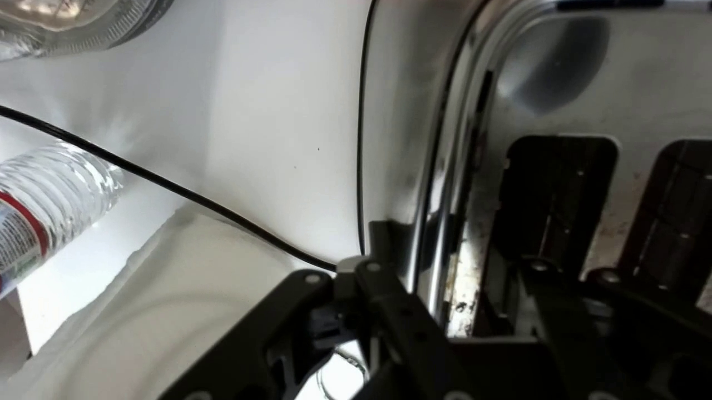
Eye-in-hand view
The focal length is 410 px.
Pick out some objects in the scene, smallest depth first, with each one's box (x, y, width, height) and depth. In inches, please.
clear plastic bottle: [0, 142, 123, 156]; 10.0 in
white paper towel: [0, 209, 291, 191]; 11.3 in

